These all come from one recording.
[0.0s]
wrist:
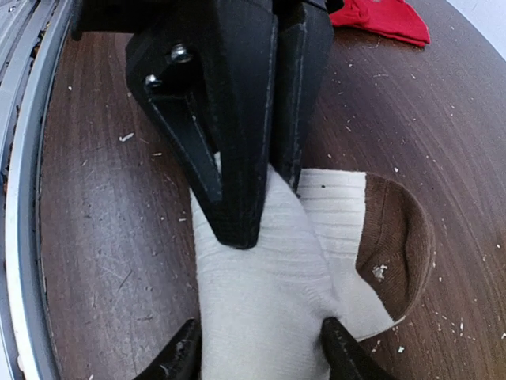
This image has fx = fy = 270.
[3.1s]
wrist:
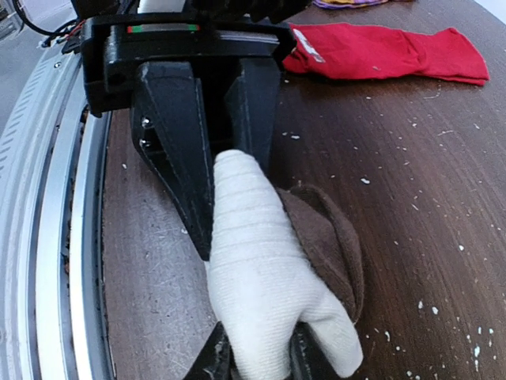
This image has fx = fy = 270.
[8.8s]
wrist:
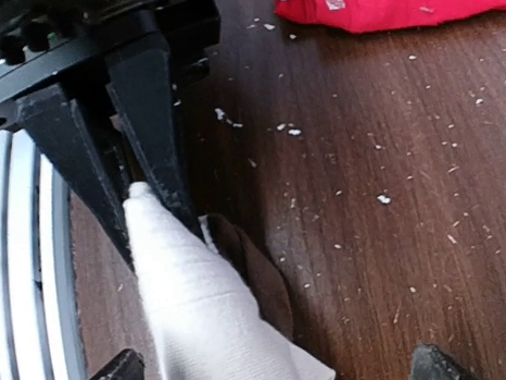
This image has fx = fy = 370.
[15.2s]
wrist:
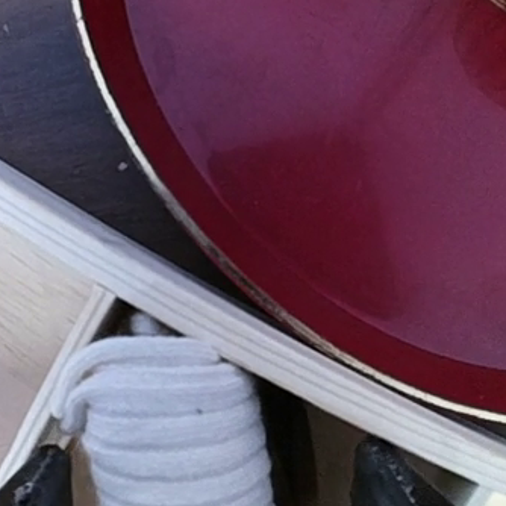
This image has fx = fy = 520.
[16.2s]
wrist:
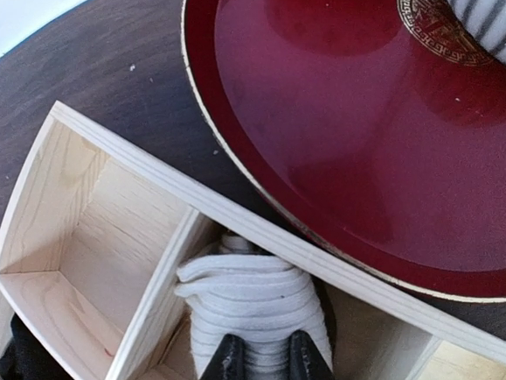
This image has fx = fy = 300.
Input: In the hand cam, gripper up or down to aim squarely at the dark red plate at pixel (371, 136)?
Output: Up.
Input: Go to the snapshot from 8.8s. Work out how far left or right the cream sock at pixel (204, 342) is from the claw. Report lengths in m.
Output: Left by 0.021m.
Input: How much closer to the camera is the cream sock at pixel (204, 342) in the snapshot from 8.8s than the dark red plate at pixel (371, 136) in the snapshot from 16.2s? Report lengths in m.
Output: 0.031m.
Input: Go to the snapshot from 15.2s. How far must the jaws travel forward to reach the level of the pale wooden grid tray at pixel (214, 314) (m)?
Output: 0.010m.
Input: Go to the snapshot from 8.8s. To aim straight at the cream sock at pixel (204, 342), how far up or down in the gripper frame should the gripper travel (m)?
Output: Up by 0.004m.
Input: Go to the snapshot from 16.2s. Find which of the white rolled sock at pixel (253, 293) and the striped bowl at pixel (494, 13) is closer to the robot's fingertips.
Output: The white rolled sock.
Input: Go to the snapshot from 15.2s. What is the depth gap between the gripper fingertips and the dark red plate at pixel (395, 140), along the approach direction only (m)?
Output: 0.067m.
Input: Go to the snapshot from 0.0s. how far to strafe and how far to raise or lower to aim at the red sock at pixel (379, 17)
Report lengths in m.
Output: Right by 0.126m, up by 0.162m.
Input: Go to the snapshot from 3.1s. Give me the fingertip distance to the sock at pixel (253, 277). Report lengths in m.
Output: 0.032m.
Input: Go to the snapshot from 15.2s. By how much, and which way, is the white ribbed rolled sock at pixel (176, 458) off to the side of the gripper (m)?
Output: Left by 0.007m.
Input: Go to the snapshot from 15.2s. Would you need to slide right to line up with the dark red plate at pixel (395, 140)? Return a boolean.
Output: True
